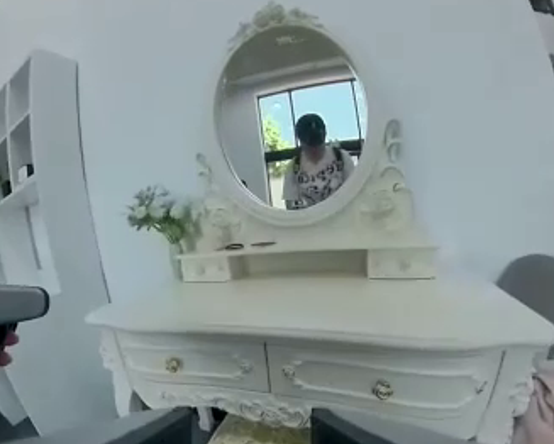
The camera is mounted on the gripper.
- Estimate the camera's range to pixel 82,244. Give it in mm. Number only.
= 976
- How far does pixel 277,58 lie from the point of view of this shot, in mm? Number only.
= 774
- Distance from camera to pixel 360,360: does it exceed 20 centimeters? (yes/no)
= Yes.
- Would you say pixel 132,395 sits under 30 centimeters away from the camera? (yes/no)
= No.
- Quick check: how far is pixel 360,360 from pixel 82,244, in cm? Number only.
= 120
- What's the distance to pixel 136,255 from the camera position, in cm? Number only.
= 97
